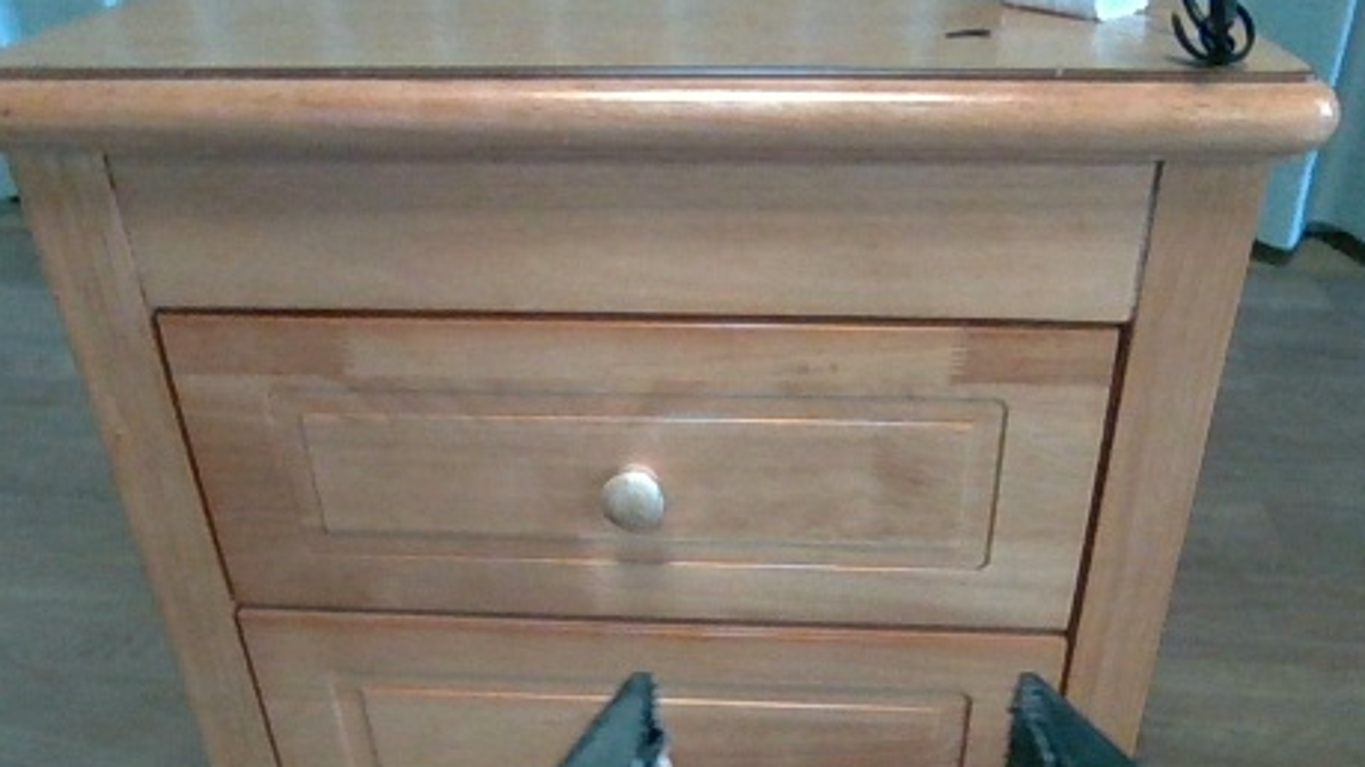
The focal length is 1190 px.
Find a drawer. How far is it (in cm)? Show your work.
Location: (391, 465)
Edge pixels: (193, 454), (1091, 480)
Apparent size = √((1091 − 193)² + (480 − 454)²) = 898 px
Actual size ≈ 36.6 cm
Depth = focal length × actual size / apparent size = 1190 × 36.6 / 898 = 48.5 cm
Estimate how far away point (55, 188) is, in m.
0.434
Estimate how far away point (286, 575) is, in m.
0.521
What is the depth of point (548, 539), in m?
0.501
